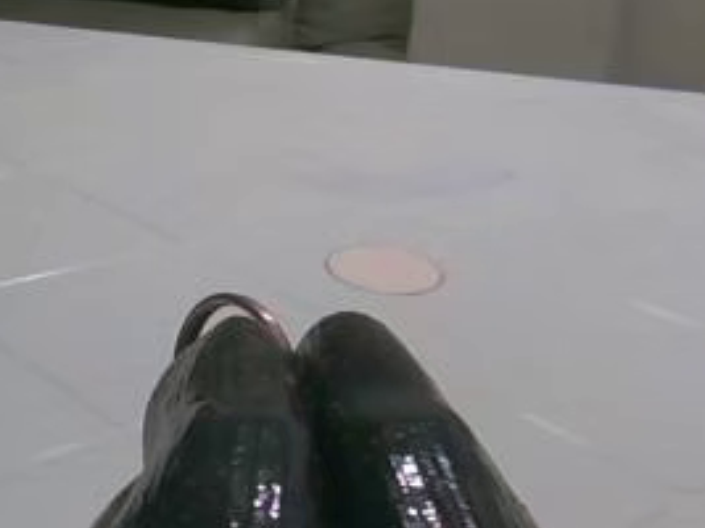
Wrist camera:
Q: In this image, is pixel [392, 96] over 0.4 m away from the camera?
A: Yes
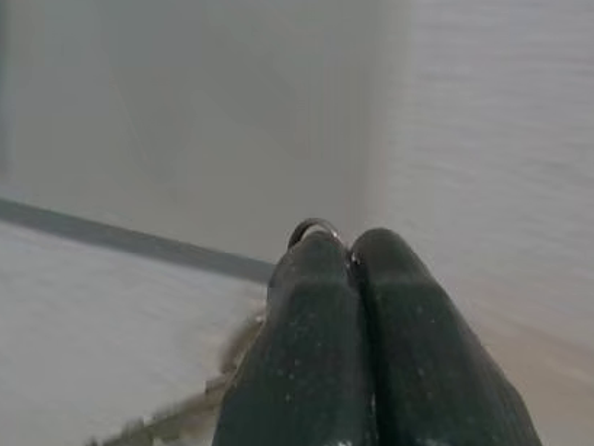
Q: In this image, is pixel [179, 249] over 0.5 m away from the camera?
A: No
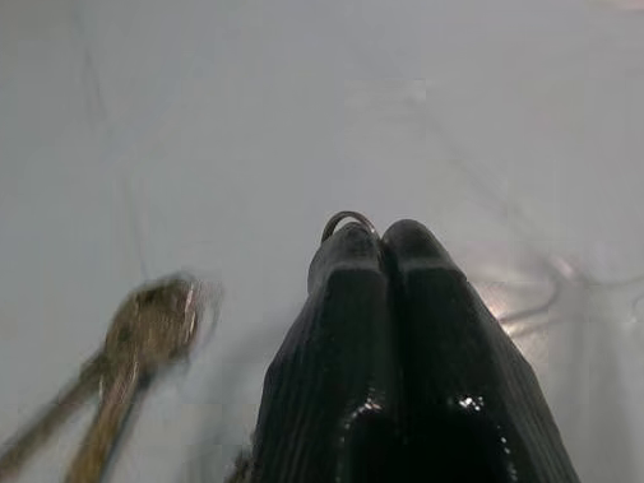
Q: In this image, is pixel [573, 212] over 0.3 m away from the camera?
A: No
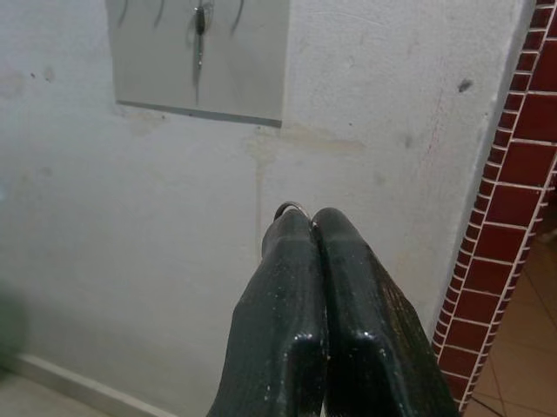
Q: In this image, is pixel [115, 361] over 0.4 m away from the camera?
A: Yes
